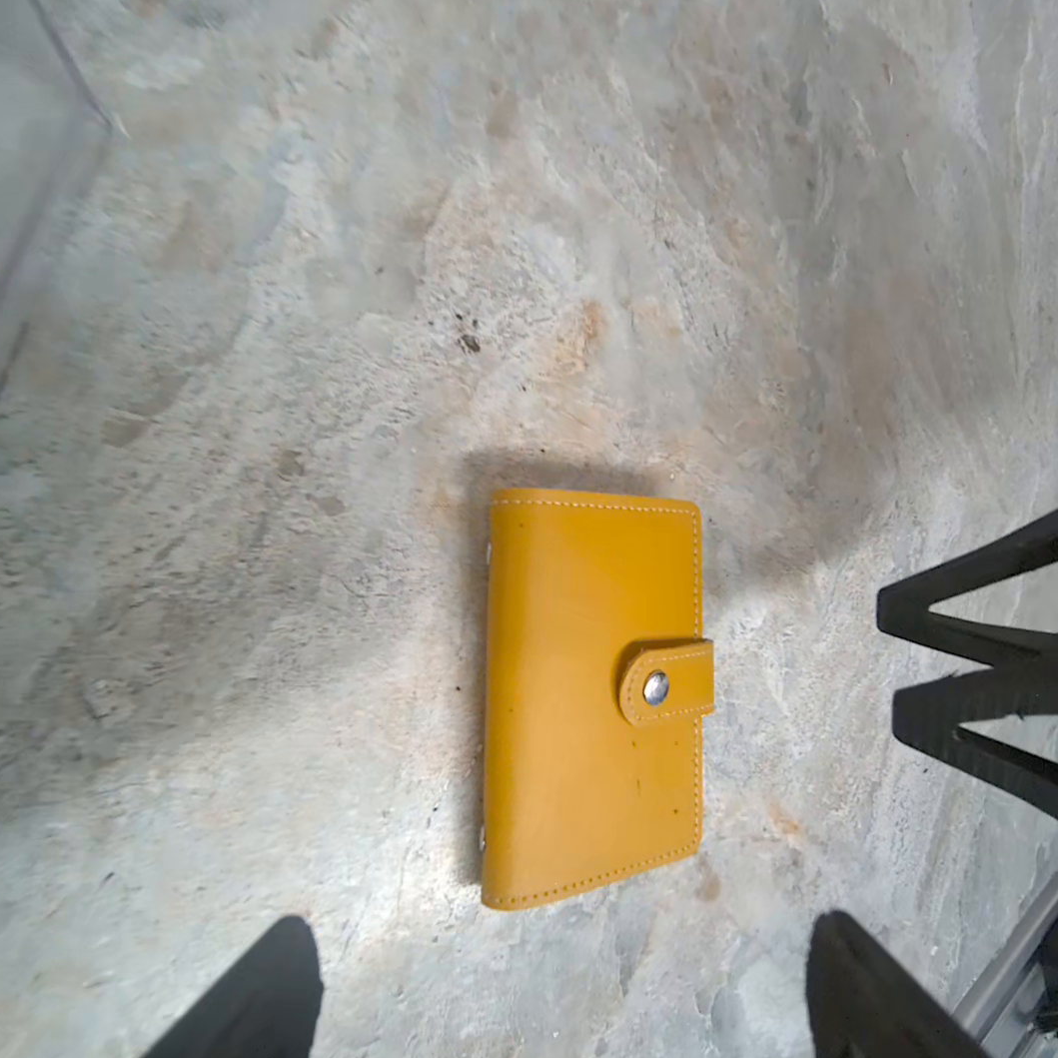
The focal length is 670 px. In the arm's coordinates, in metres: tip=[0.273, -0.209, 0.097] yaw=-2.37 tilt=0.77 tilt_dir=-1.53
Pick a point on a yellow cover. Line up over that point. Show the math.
Yellow cover: at (590, 785)
Where the gripper would land: (356, 804)
Error right in the image ~ 0.059 m
Error up in the image ~ 0.001 m
Image right, in the arm's axes = (cos(yaw), sin(yaw)) = (cos(-2.37), sin(-2.37)) = (-0.717, -0.697)
Image up, in the arm's axes = (-sin(yaw), cos(yaw)) = (0.697, -0.717)
Move = error right * image right + error up * image up = 0.059 * (-0.717, -0.697) + 0.001 * (0.697, -0.717) = (-0.042, -0.042) m
New position = tip + move = (0.273, -0.209) + (-0.042, -0.042) = (0.231, -0.251) m
Distance to move = sqrt((-0.042)**2 + (-0.042)**2) = 0.059 m
Lined up to begin with (within 0.02 m)? 0.059 >= 0.02, so no
